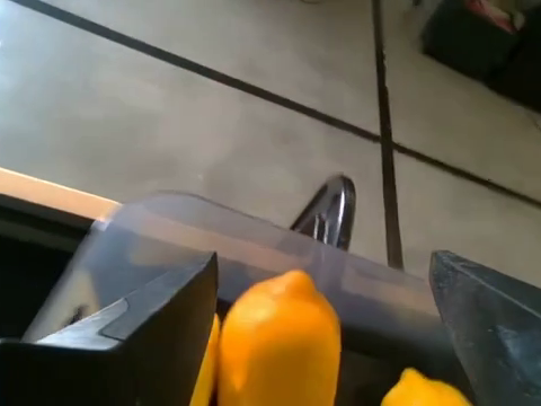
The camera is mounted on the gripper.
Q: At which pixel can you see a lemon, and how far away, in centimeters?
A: (281, 332), 12.6 cm
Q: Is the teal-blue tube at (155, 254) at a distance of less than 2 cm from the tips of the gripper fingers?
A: I'd need a view that shows the teal-blue tube, and this one doesn't.
